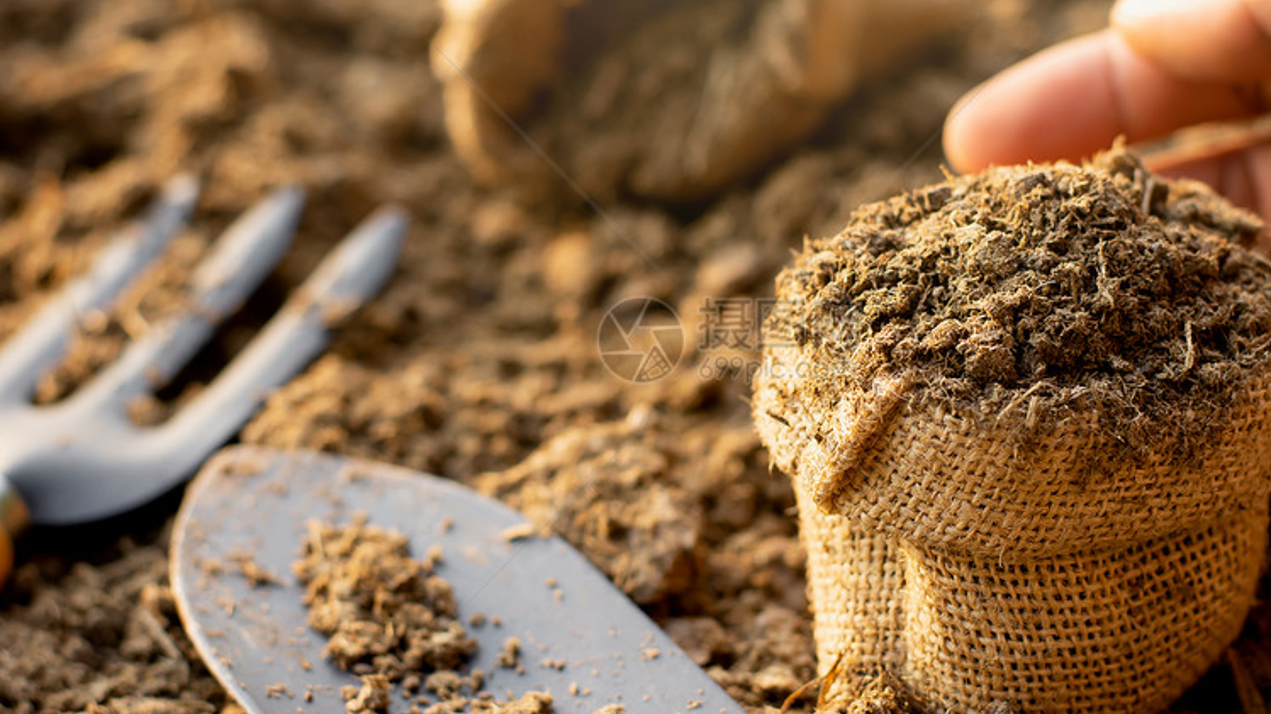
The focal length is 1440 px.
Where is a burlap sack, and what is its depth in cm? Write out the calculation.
Location: (1024, 538)
Edge pixels: (800, 507), (1258, 568)
Size in the image = sqrt((1258 - 800)^2 + (568 - 507)^2) = 462 px
Real size ≈ 6.6 cm
Depth = focal length * real size / size in the image = 1440 * 6.6 / 462 = 20.6 cm
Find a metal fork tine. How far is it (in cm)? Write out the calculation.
Location: (289, 336)
Edge pixels: (170, 462), (404, 214)
Size in the image = sqrt((404 - 170)^2 + (462 - 214)^2) = 341 px
Real size ≈ 7.2 cm
Depth = focal length * real size / size in the image = 1440 * 7.2 / 341 = 30.4 cm
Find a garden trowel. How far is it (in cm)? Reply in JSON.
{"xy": [492, 599], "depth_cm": 23.5}
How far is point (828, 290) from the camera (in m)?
0.21
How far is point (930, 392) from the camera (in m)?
0.19
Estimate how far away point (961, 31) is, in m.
0.37
